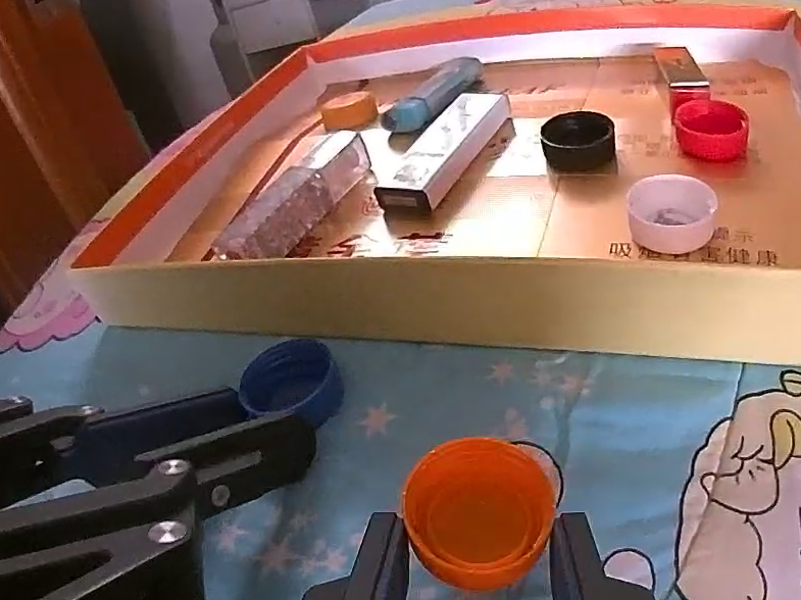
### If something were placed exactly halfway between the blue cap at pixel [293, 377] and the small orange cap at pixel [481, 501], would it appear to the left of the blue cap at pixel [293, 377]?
no

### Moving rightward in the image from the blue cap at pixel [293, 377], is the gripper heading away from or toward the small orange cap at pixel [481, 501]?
toward

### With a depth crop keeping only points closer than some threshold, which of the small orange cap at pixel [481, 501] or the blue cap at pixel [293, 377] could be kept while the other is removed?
the small orange cap

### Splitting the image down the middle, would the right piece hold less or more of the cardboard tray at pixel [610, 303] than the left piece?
more

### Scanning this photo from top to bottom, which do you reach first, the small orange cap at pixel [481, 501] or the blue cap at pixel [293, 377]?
the blue cap

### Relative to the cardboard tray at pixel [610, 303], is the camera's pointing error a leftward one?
yes

